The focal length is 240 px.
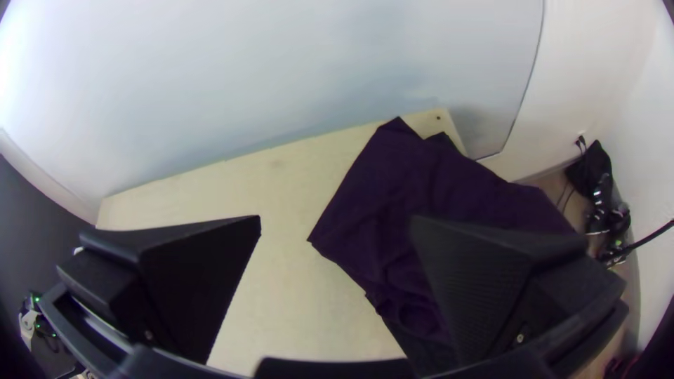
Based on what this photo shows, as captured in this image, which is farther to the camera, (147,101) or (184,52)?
(147,101)

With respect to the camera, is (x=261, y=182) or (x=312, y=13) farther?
(x=261, y=182)

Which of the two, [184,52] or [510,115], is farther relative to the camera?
[510,115]

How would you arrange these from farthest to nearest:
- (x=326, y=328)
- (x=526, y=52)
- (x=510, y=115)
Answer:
(x=510, y=115) → (x=526, y=52) → (x=326, y=328)

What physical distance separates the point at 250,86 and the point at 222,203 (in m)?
0.225

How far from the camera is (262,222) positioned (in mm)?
372

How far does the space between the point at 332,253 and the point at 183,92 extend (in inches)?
15.50

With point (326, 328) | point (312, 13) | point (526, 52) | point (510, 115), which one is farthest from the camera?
point (510, 115)

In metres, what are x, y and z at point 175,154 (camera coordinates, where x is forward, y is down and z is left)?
(0.524, -0.016, 0.418)

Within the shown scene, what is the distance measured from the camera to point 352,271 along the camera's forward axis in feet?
0.839

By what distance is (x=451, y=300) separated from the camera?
68 millimetres

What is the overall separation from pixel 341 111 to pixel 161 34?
0.379m

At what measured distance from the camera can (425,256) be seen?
9.0 cm

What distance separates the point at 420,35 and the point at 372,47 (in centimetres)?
8.8

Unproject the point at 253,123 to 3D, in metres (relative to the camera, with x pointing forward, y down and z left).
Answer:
(0.481, -0.078, 0.176)

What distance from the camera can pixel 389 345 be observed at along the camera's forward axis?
0.747ft

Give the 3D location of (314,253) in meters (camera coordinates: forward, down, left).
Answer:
(0.322, 0.131, 0.033)

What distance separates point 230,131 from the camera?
1.605 ft

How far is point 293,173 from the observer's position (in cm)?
40.8

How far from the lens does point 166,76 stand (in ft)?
1.126

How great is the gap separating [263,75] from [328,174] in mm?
205

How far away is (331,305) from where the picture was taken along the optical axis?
276 mm

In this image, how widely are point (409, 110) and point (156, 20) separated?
51.8 centimetres
